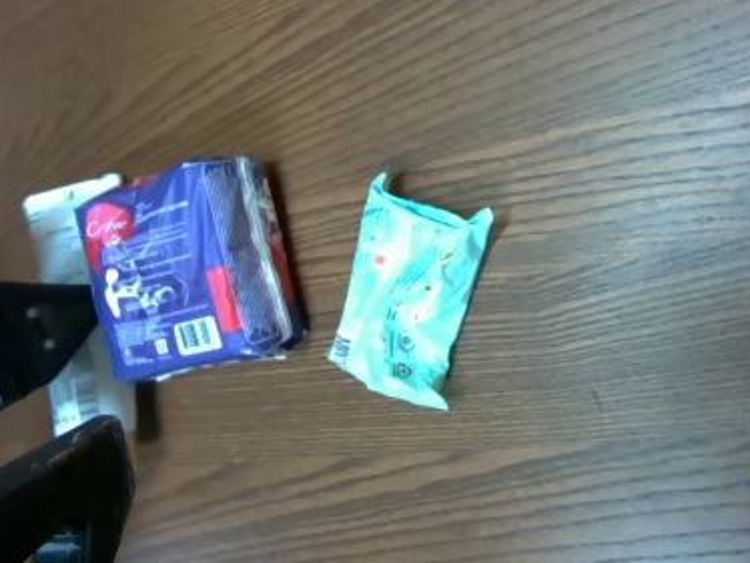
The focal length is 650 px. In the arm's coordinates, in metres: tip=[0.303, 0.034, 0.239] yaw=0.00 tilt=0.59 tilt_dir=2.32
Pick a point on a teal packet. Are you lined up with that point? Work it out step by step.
Teal packet: at (418, 259)
Where the gripper would land: (652, 284)
Gap right in the picture ≈ -0.117 m
Gap up in the picture ≈ 0.009 m
Picture right, in the arm's axes = (cos(yaw), sin(yaw)) = (cos(0.00), sin(0.00)) = (1.000, 0.000)
Picture up, in the arm's axes = (-sin(yaw), cos(yaw)) = (0.000, 1.000)
Move = gap right × picture right + gap up × picture up = -0.117 × (1.000, 0.000) + 0.009 × (0.000, 1.000) = (-0.117, 0.009) m
New position = tip + move = (0.303, 0.034) + (-0.117, 0.009) = (0.186, 0.043) m
Length of the move = √((-0.117)² + 0.009²) = 0.117 m
Lined up (within 0.02 m)? 0.117 ≥ 0.02, so no
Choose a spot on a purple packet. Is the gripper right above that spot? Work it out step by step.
Purple packet: at (181, 235)
Where the gripper would land: (652, 284)
Gap right in the picture ≈ -0.255 m
Gap up in the picture ≈ 0.020 m
Picture right, in the arm's axes = (cos(yaw), sin(yaw)) = (cos(0.00), sin(0.00)) = (1.000, 0.000)
Picture up, in the arm's axes = (-sin(yaw), cos(yaw)) = (0.000, 1.000)
Move = gap right × picture right + gap up × picture up = -0.255 × (1.000, 0.000) + 0.020 × (0.000, 1.000) = (-0.255, 0.020) m
New position = tip + move = (0.303, 0.034) + (-0.255, 0.020) = (0.048, 0.054) m
Length of the move = √((-0.255)² + 0.020²) = 0.256 m
Lined up (within 0.02 m)? 0.256 ≥ 0.02, so no
